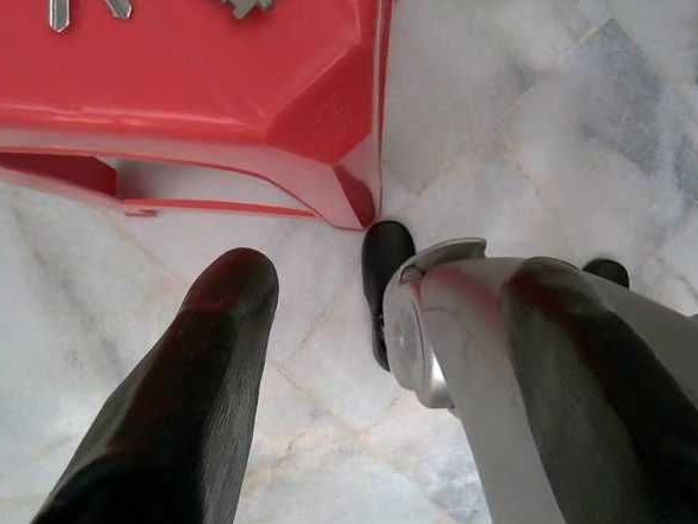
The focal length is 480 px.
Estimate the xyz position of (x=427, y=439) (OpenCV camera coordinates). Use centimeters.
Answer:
(10.6, 24.0, 64.7)

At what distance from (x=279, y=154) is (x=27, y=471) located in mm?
699

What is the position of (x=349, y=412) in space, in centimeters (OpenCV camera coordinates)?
(0.1, 20.1, 64.3)

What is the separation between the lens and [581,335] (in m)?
0.073

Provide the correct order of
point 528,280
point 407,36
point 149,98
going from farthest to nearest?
point 407,36
point 149,98
point 528,280

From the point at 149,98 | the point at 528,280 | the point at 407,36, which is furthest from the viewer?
the point at 407,36

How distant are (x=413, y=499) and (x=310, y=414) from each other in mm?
186

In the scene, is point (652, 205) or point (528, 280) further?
point (652, 205)

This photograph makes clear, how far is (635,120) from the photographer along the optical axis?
0.610 metres

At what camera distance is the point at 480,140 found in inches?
24.06

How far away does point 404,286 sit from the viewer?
347mm

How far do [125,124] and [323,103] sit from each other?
73 millimetres

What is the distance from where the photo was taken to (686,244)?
2.056 ft

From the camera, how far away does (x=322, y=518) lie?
2.164ft

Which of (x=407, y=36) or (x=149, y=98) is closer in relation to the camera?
(x=149, y=98)

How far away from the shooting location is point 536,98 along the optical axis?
0.606m

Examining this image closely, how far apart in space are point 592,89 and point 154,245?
0.591 meters

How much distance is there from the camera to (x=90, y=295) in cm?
62.6

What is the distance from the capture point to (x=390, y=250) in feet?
1.930

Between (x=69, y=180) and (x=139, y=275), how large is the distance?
25.1 centimetres

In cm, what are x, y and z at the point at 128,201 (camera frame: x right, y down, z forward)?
(-22.1, -6.0, 48.6)

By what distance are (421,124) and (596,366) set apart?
0.576 meters
